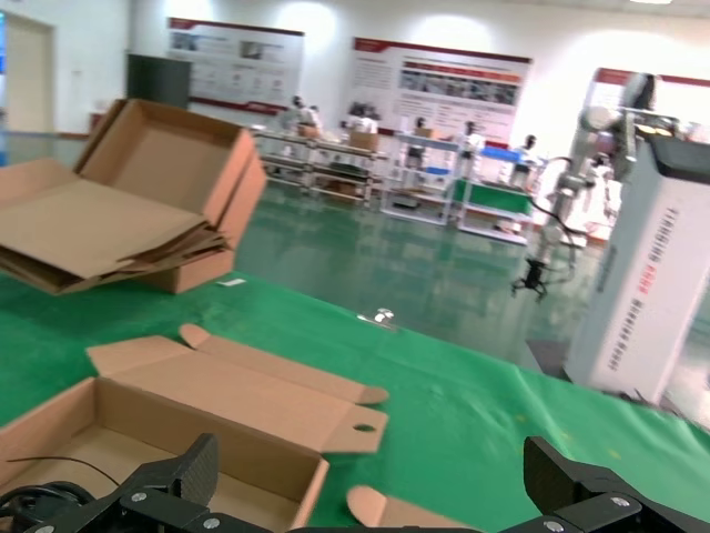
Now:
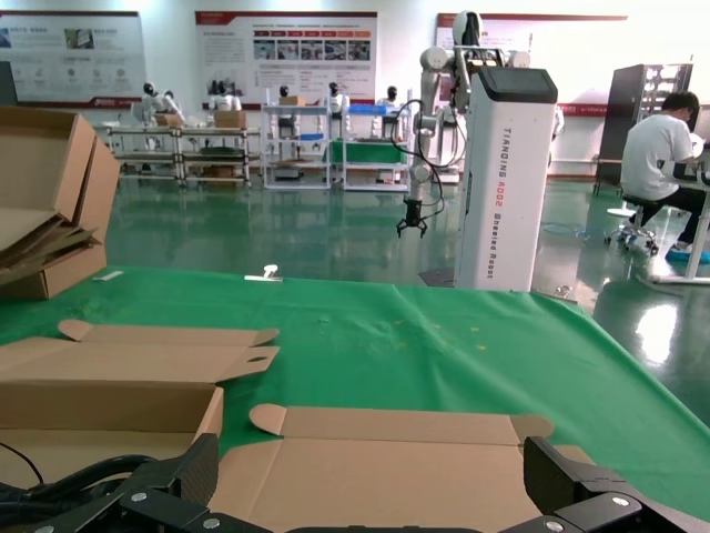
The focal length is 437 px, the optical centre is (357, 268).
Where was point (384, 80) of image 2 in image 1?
[522, 126]
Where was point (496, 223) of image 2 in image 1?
[634, 311]
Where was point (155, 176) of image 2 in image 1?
[284, 180]
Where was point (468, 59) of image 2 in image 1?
[636, 124]
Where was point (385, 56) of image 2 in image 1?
[529, 102]
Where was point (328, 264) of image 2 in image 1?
[425, 300]
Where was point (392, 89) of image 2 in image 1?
[531, 138]
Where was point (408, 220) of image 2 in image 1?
[528, 281]
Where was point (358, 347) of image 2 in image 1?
[472, 437]
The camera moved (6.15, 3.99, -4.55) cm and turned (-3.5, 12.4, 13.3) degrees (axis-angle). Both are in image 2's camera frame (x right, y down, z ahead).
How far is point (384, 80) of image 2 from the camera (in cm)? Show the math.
In image 1: (522, 126)
Lens distortion: small
With the camera's turn undone = (522, 126) rotated by (3.5, -12.4, -13.3) degrees = (386, 81)
Shift in x = 386 - 384 = 2 px, too small to triangulate
Depth by eye ~ 564.3 cm
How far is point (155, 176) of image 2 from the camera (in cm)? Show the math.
In image 1: (284, 180)
Lens distortion: small
With the camera's turn undone = (284, 180) rotated by (3.5, -12.4, -13.3) degrees = (157, 177)
Shift in x = 157 - 155 = 2 px, too small to triangulate
Depth by eye ~ 574.6 cm
